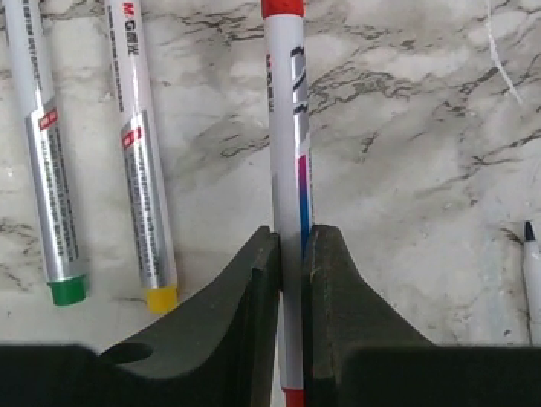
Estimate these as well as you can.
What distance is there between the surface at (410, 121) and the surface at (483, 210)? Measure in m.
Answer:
0.04 m
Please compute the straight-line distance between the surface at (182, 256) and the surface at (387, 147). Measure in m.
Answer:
0.08 m
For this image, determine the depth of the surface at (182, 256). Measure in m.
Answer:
0.19 m
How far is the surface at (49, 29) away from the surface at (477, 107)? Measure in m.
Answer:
0.14 m
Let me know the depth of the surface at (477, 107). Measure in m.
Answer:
0.20 m
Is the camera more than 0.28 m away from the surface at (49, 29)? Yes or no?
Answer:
No
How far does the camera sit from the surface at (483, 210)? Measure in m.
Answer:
0.21 m
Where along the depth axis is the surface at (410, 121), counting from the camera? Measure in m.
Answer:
0.20 m
